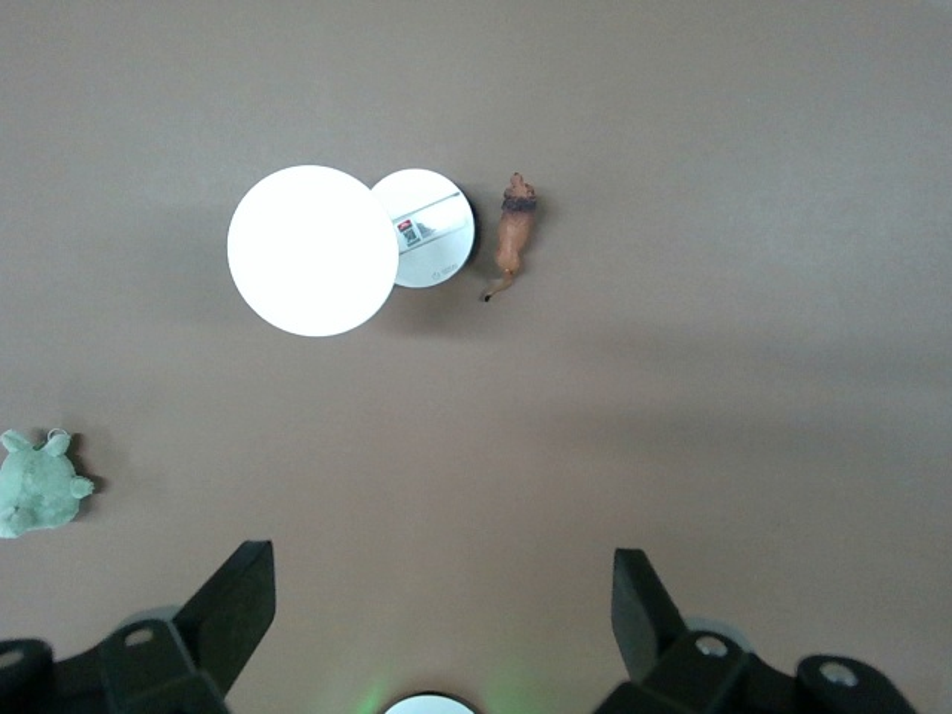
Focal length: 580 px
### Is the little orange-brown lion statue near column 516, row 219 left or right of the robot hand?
Right

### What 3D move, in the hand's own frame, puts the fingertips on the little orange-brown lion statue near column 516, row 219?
Right: 1.7 inches, up: 6.5 inches, forward: 15.7 inches

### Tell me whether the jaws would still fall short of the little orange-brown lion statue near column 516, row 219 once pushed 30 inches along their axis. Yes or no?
No

